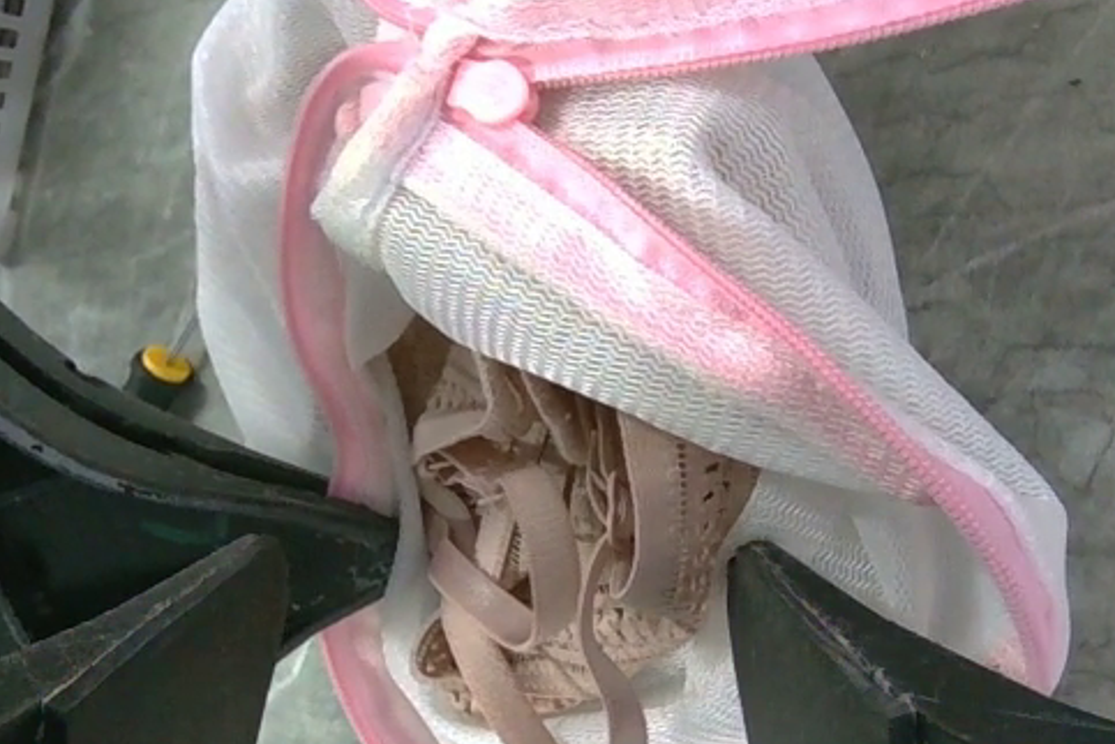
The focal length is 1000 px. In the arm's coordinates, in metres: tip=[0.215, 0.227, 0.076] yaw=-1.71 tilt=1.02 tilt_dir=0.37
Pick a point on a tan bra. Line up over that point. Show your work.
Tan bra: at (585, 509)
Going straight down, the gripper lands at: (587, 547)
Offset right in the picture ~ -0.002 m
Offset up in the picture ~ 0.006 m
Picture right, in the arm's axes = (cos(yaw), sin(yaw)) = (cos(-1.71), sin(-1.71)) = (-0.139, -0.990)
Picture up, in the arm's axes = (-sin(yaw), cos(yaw)) = (0.990, -0.139)
Move = offset right * picture right + offset up * picture up = -0.002 * (-0.139, -0.990) + 0.006 * (0.990, -0.139) = (0.006, 0.001) m
Target = tip + move = (0.215, 0.227) + (0.006, 0.001) = (0.221, 0.228) m
Distance to move = sqrt(0.006**2 + 0.001**2) = 0.006 m
Already lined up (within 0.02 m)? 0.006 < 0.02, so yes
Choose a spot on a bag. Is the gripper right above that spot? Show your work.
Bag: at (557, 315)
Going straight down, the gripper lands at: (587, 547)
Offset right in the picture ~ 0.017 m (as if seen from straight overhead; perspective puts the point's pixel left of the landing spot)
Offset up in the picture ~ 0.036 m
Picture right, in the arm's axes = (cos(yaw), sin(yaw)) = (cos(-1.71), sin(-1.71)) = (-0.139, -0.990)
Picture up, in the arm's axes = (-sin(yaw), cos(yaw)) = (0.990, -0.139)
Move = offset right * picture right + offset up * picture up = 0.017 * (-0.139, -0.990) + 0.036 * (0.990, -0.139) = (0.033, -0.022) m
Target = tip + move = (0.215, 0.227) + (0.033, -0.022) = (0.248, 0.205) m
Distance to move = sqrt(0.033**2 + (-0.022)**2) = 0.040 m
Lined up (within 0.02 m)? 0.040 >= 0.02, so no
